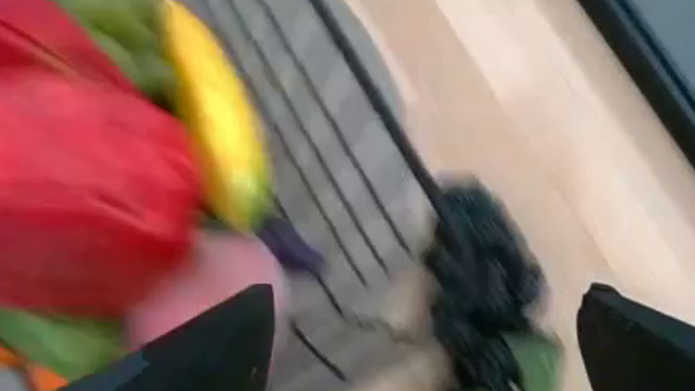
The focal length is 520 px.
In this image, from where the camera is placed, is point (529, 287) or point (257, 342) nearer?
point (257, 342)

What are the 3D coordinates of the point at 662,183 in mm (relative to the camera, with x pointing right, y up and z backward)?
(215, 8, -338)

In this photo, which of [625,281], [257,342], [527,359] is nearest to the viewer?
[257,342]

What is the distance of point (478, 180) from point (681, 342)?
0.828 ft

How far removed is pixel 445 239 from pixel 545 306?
81 millimetres

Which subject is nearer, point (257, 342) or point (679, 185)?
point (257, 342)

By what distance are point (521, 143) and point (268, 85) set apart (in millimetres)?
166

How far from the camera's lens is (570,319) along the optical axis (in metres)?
0.30

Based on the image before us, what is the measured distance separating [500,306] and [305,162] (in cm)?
14.0

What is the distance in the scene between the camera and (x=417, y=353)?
288 millimetres

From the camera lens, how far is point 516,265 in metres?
0.27

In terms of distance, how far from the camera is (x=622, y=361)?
83 mm

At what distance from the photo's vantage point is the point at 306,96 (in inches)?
12.78

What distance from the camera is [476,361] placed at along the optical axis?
0.807 ft

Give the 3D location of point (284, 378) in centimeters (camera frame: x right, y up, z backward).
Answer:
(-3.2, -9.5, -26.5)

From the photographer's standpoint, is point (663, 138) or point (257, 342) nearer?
point (257, 342)

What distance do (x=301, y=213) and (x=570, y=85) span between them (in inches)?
8.14

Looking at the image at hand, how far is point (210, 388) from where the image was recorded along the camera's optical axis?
79 mm

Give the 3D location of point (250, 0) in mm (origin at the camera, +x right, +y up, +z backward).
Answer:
(-61, 123, -338)

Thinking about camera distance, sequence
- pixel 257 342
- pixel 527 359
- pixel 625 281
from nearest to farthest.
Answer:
pixel 257 342, pixel 527 359, pixel 625 281

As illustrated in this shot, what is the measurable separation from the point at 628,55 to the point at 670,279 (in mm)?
157

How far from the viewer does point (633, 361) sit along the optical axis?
80mm

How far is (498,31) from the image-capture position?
1.173 ft
